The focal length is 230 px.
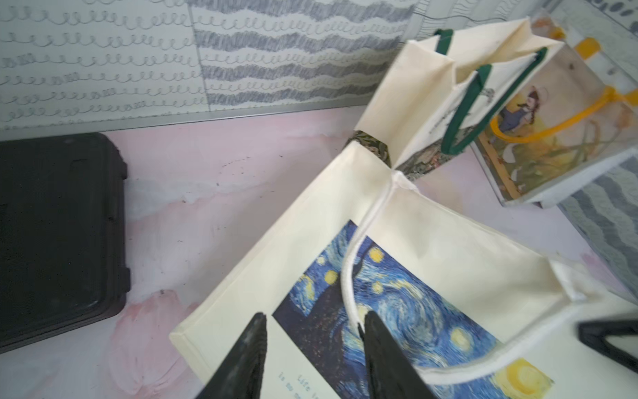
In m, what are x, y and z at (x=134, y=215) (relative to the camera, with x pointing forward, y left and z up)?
(0.341, 0.275, -0.022)

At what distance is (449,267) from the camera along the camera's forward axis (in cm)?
25.9

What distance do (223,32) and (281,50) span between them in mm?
103

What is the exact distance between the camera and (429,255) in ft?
0.887

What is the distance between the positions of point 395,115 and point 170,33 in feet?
1.167

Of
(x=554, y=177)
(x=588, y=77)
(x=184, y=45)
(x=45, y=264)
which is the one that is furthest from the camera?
(x=554, y=177)

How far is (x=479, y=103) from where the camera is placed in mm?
396

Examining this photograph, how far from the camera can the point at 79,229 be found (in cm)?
26.0

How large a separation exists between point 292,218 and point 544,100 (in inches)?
22.21

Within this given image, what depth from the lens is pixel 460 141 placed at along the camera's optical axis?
0.416 m

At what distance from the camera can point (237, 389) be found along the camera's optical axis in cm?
6.4

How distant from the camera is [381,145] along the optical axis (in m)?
0.393

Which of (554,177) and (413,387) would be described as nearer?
(413,387)

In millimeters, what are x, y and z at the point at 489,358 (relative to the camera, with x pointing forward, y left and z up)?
(207, -148, -129)

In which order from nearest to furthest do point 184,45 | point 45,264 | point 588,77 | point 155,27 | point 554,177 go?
point 45,264
point 155,27
point 184,45
point 588,77
point 554,177

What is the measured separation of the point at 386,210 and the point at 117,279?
33.3cm

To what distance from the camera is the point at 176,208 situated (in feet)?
1.180

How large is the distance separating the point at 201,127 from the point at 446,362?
1.608ft

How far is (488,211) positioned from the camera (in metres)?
0.514

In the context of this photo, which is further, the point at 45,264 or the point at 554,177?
the point at 554,177

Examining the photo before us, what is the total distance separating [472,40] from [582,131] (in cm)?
27.2

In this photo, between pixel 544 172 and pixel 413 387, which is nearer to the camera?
pixel 413 387

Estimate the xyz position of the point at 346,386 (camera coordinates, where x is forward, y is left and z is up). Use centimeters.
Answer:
(24.3, -2.8, -18.0)
